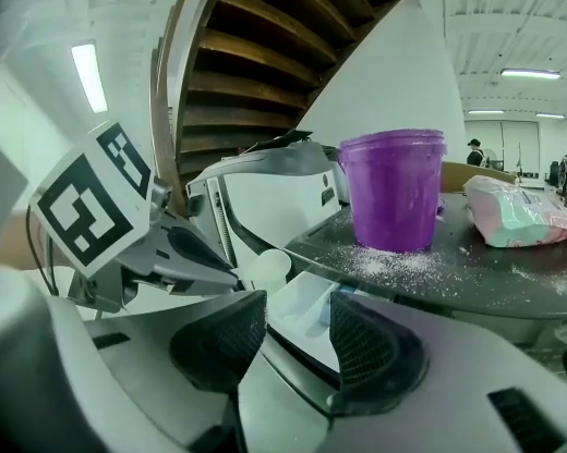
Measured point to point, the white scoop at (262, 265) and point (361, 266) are 13 centimeters apart.
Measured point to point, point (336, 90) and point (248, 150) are 131 centimeters apart.
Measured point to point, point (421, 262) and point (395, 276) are 5 centimeters apart.
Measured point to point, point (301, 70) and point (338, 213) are 146 centimeters apart.
